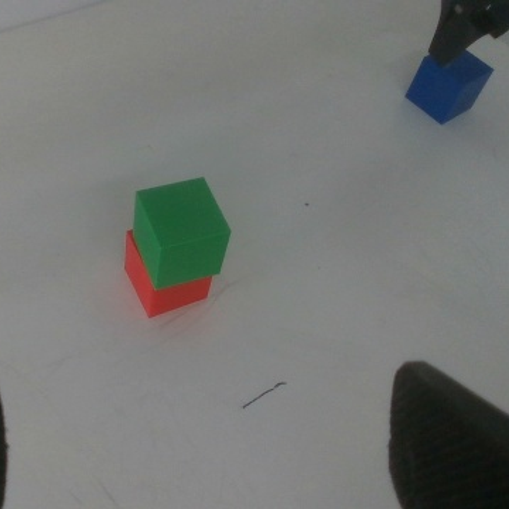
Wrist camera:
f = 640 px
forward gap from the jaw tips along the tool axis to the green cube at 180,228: 29.9 centimeters
